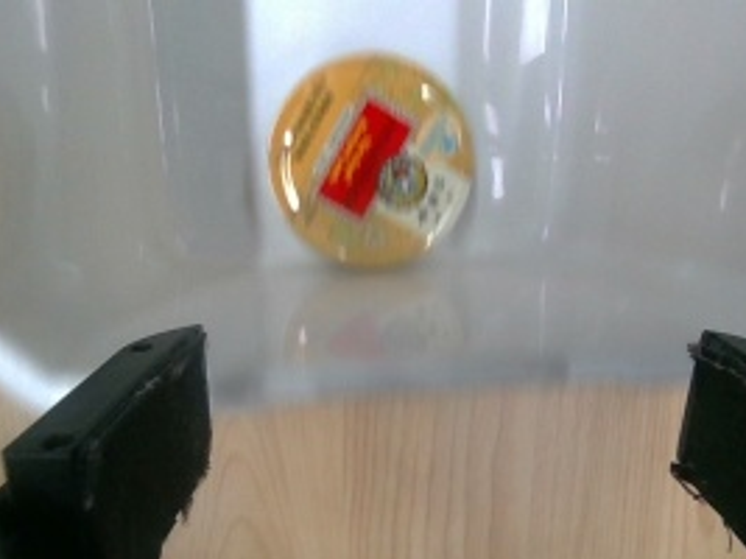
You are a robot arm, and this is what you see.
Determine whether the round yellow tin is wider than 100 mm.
no
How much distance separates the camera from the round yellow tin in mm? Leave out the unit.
195
